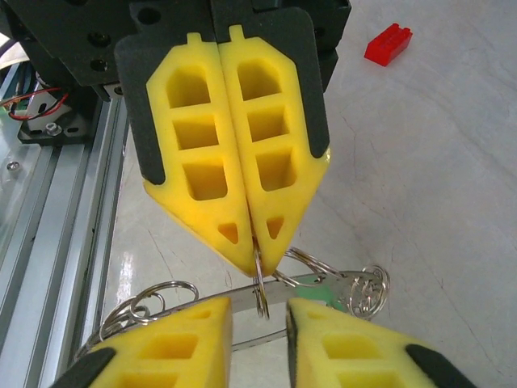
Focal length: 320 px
Operator: For alignment with the red plastic brick, would you move the gripper left or right?
Robot: Right.
Operator: what's the forward distance to the red plastic brick from the fingertips along the approach axis
(Unit: inches)
Robot: About 14.6 inches.
